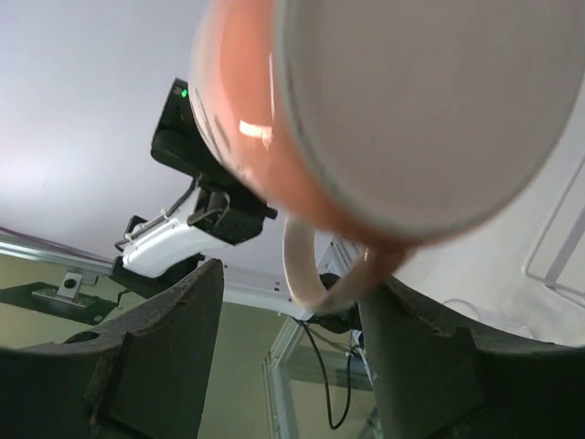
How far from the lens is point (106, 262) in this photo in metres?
0.848

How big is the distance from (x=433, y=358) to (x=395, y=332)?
2.4cm

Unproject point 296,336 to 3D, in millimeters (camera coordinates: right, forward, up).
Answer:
(3, 1006, -329)

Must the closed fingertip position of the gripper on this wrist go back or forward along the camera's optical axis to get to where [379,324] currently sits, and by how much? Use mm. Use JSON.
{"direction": "back", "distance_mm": 40}

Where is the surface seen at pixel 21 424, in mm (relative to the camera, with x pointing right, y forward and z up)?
(-33, 42, -24)

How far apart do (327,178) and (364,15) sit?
0.104ft

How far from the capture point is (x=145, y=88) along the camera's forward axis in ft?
2.263

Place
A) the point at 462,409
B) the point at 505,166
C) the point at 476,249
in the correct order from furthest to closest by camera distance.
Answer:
the point at 476,249 > the point at 505,166 > the point at 462,409

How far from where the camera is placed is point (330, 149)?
0.070 m

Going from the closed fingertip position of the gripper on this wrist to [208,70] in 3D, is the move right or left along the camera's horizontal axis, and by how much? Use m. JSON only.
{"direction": "left", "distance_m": 0.019}

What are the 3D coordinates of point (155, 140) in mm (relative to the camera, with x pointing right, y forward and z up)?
(-106, 269, 60)

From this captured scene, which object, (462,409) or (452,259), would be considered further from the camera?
(452,259)

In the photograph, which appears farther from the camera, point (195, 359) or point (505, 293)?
point (505, 293)

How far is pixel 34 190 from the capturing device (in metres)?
0.749

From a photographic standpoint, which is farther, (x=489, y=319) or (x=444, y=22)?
(x=489, y=319)

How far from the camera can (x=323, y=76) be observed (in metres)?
0.067

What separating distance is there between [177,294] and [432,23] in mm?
92

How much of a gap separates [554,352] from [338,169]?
4.5cm

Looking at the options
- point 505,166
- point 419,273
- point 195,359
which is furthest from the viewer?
point 419,273

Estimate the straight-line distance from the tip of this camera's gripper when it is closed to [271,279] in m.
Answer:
0.447

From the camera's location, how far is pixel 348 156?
0.234 ft

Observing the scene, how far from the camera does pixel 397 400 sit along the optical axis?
0.093 m

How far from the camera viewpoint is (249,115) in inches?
2.93

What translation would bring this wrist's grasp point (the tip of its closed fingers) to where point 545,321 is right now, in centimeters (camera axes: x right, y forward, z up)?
(27.3, 23.4, -9.4)

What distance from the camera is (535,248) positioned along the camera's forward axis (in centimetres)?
40.3

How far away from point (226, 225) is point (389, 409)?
264 mm

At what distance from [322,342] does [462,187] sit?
814 mm
